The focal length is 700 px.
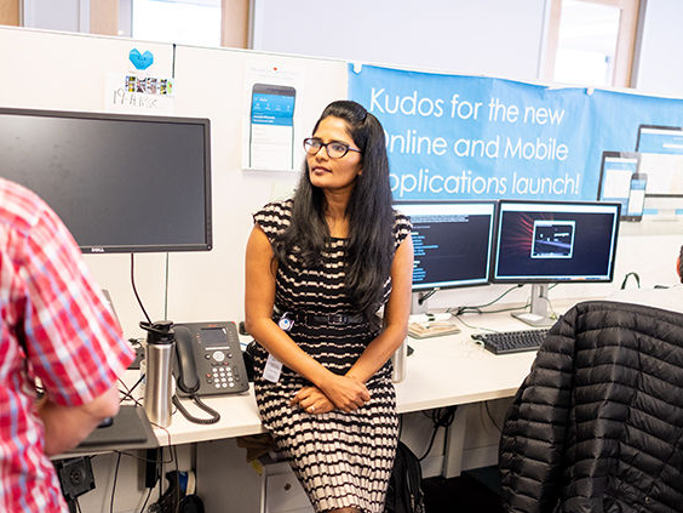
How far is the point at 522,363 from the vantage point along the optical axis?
212cm

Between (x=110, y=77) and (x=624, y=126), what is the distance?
1.97 meters

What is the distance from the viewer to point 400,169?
241 cm

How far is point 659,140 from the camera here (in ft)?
9.45

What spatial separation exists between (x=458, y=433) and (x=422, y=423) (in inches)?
7.3

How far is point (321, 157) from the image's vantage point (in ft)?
5.61

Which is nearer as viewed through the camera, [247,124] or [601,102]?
[247,124]

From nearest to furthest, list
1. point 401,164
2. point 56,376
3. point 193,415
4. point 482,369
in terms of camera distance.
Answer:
point 56,376
point 193,415
point 482,369
point 401,164

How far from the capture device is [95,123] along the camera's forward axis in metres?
1.61

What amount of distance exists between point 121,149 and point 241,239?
0.58 meters

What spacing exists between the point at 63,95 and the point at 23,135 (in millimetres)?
366

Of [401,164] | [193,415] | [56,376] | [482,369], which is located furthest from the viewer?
[401,164]

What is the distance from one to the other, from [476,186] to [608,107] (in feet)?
2.20

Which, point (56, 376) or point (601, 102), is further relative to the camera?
point (601, 102)

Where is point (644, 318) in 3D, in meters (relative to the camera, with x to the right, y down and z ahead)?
(0.65, 0.13, 1.51)

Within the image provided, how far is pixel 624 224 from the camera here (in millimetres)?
2864

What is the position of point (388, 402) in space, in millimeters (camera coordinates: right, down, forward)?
(114, 356, 1725)

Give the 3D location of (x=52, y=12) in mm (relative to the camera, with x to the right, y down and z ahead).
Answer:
(-1218, -1027, 2980)

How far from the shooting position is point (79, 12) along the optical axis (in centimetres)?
303

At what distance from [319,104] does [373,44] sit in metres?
1.64

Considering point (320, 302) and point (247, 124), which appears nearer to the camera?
point (320, 302)

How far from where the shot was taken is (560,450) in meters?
1.63

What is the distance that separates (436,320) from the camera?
2461mm
